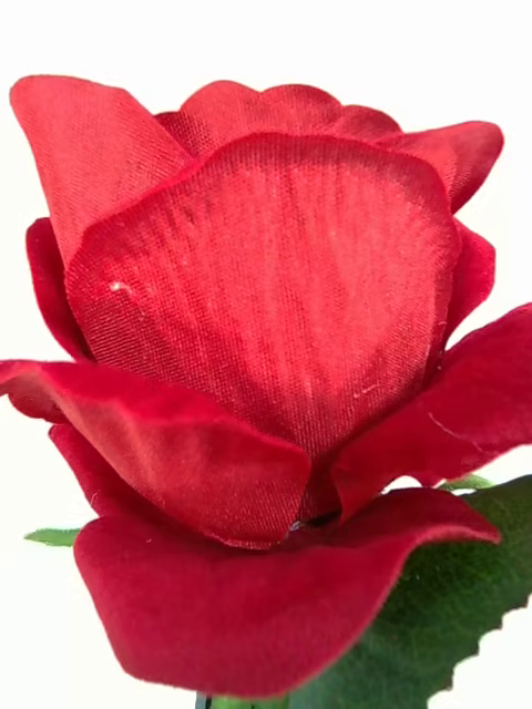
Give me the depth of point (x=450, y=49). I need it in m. 0.241 m
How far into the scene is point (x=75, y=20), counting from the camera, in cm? 19.6 cm
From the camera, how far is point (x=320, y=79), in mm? 222 mm
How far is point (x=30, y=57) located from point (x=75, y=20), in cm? 2.7 cm
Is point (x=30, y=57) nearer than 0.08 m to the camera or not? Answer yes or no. No
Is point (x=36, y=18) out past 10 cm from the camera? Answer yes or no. Yes
